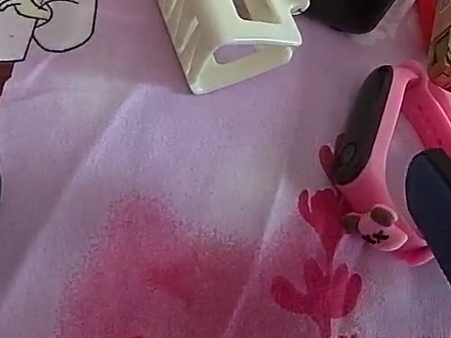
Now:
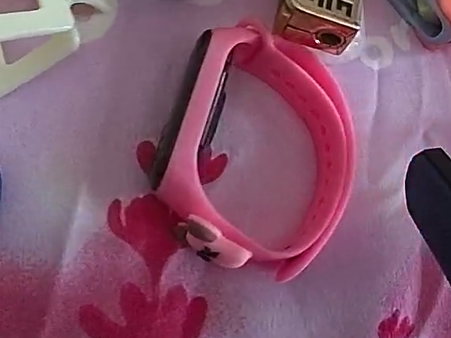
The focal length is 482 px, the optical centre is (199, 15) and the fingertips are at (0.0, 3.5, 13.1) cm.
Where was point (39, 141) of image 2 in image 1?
[244, 134]
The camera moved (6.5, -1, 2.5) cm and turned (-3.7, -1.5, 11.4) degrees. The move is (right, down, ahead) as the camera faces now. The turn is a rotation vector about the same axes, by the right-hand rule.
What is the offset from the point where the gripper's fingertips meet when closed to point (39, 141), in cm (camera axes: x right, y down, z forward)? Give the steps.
Same point in image 1: (244, 134)
Lens distortion: large, but it has little effect on this depth
With the camera's turn undone = (244, 134) rotated by (3.7, 1.5, -11.4) degrees = (275, 90)
Disparity in x = 275 - 39 = 236 px
Pixels from centre = 275 - 199 = 76 px
Depth = (focal length * move right - pixels from centre * move ahead) / disparity = (482 * 6.5 - 76 * 2.5) / 236 = (3133 - 190) / 236 = 2943 / 236 = 12.5 cm
Right of the camera ≈ -4.4 cm
Down from the camera ≈ 3.5 cm
From the fingertips = (right, down, depth) - fingertips = (-4.4, 3.5, 12.5) - (0.0, 3.5, 13.1) = (-4.4, 0.0, -0.6) cm
Between the fingers? maybe
